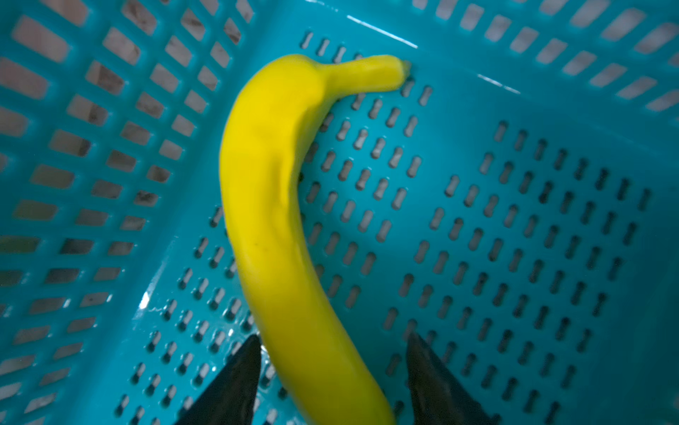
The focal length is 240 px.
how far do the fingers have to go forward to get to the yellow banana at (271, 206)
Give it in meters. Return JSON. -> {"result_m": 0.009}
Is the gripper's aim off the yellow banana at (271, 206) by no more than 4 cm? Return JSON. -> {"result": false}
